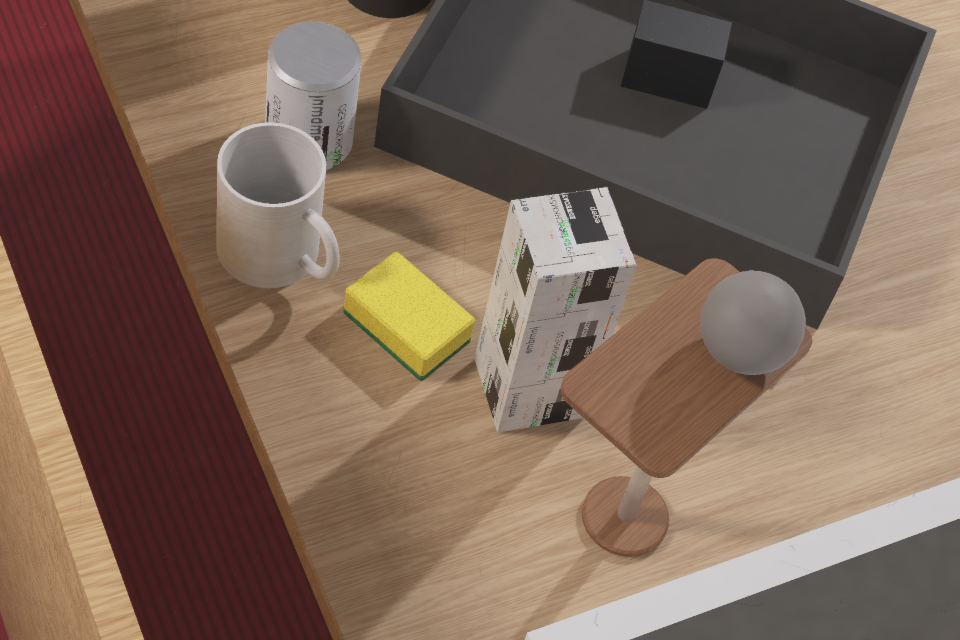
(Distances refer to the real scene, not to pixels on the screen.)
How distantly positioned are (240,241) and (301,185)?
7.9 centimetres

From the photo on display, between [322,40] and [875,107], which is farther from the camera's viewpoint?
[875,107]

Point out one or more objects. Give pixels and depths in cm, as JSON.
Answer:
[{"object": "box", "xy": [550, 302], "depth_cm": 123.9}, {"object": "ball", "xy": [752, 322], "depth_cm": 111.9}]

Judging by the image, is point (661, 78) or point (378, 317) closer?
point (378, 317)

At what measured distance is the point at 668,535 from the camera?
1348mm

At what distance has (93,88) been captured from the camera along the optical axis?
8.415 feet

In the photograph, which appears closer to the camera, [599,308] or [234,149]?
[599,308]

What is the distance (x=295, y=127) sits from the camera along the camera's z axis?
1446mm

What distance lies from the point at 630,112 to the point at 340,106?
28.1 centimetres

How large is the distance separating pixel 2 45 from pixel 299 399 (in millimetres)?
1409

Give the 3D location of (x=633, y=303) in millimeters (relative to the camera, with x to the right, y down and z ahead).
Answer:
(125, -13, 1464)

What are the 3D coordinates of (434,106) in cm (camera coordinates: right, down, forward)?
(-3.7, -17.3, 145.5)

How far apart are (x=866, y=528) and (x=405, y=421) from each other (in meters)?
0.546

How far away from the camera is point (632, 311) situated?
4.787ft

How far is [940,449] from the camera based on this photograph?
1422 millimetres

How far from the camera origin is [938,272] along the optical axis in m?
1.523

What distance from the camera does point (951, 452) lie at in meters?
1.422

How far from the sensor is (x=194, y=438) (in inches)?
89.33
